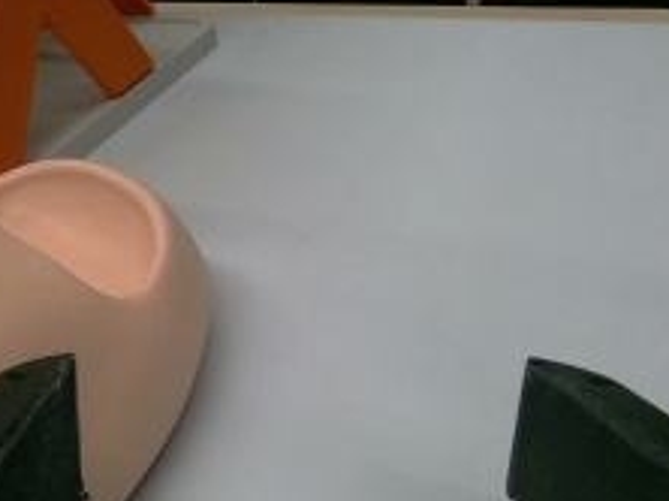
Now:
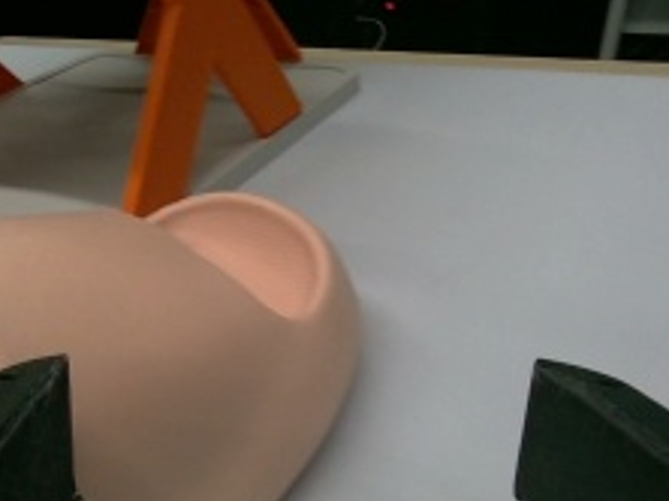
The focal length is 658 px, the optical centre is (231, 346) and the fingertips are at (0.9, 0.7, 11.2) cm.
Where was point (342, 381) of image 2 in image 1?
[190, 360]
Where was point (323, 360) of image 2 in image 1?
[165, 340]
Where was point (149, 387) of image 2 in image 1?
out of view
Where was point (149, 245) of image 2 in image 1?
out of view
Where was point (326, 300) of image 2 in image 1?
[165, 273]
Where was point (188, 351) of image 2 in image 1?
out of view
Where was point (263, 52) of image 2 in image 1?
[104, 7]
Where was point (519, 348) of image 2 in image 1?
[386, 302]
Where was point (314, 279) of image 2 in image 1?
[152, 251]
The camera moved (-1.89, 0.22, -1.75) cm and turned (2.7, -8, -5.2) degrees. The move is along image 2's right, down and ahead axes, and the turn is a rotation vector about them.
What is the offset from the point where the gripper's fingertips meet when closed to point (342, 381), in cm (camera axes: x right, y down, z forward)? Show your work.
In image 1: (190, 360)
Lens distortion: small
With the camera's turn undone = (190, 360) rotated by (-2.7, 8, 5.2) degrees = (279, 392)
Disparity in x = 279 - 342 = -63 px
Pixels from centre = 279 - 231 = 48 px
Depth = (focal length * move right - pixels from centre * move ahead) / disparity = (658 * (-1.89) - 48 * (-1.75)) / (-63) = (-1243.62 - (-84)) / (-63) = -1159.62 / (-63) = 18.4 cm
Right of the camera = (x - centre x) * depth / focal length = (342 - 231) * 18.4 / 658 = 3.1 cm
Down from the camera = (y - centre y) * depth / focal length = (381 - 346) * 18.4 / 658 = 1.0 cm
From the fingertips = (right, down, depth) - fingertips = (3.1, 1.0, 18.4) - (0.9, 0.7, 11.2) = (2.2, 0.3, 7.2) cm
Is that point where the fingertips would close? no
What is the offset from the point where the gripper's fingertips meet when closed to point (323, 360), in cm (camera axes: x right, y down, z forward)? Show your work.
In image 1: (165, 340)
Lens distortion: small
With the camera's turn undone = (165, 340) rotated by (-2.7, 8, 5.2) degrees = (256, 369)
Disparity in x = 256 - 323 = -67 px
Pixels from centre = 256 - 231 = 25 px
Depth = (focal length * move right - pixels from centre * move ahead) / disparity = (658 * (-1.89) - 25 * (-1.75)) / (-67) = (-1243.62 - (-43.75)) / (-67) = -1199.87 / (-67) = 17.9 cm
Right of the camera = (x - centre x) * depth / focal length = (323 - 231) * 17.9 / 658 = 2.5 cm
Down from the camera = (y - centre y) * depth / focal length = (360 - 346) * 17.9 / 658 = 0.4 cm
From the fingertips = (right, down, depth) - fingertips = (2.5, 0.4, 17.9) - (0.9, 0.7, 11.2) = (1.6, -0.3, 6.7) cm
Is that point where the fingertips would close? no
